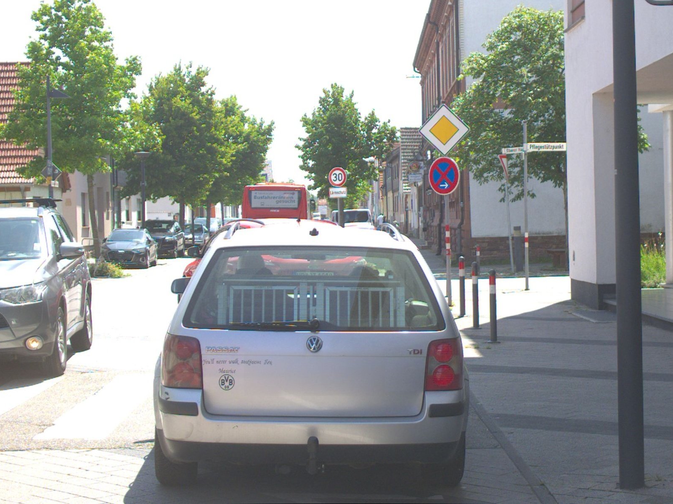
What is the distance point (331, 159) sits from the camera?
4504 cm

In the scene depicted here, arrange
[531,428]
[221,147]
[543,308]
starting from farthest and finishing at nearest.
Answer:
[221,147]
[543,308]
[531,428]

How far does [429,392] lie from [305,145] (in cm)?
3880

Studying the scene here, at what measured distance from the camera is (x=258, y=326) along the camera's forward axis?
23.8ft

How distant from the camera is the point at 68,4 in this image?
147ft

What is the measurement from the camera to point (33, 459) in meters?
9.20

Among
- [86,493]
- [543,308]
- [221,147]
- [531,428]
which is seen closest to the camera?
[86,493]

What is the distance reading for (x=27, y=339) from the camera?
13401mm

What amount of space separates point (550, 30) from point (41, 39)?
16.8 metres

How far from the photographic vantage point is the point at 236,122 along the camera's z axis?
69281 mm

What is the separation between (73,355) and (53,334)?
572mm

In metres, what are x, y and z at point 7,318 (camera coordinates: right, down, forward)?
(-3.04, 0.62, 13.34)

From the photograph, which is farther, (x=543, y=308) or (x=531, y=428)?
(x=543, y=308)

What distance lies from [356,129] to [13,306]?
106 feet

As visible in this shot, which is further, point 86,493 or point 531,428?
point 531,428

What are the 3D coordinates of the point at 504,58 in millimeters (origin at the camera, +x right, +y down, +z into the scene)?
(4345, -4990, 37290)

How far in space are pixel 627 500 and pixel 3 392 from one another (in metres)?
7.08

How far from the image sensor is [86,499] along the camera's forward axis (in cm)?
791

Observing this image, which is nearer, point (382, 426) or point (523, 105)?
point (382, 426)

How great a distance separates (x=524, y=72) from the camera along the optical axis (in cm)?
3746

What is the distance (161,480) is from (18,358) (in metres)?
6.36

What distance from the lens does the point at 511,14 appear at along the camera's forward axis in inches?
1754

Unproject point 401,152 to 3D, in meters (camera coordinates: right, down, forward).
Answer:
(2.07, -3.17, 46.00)
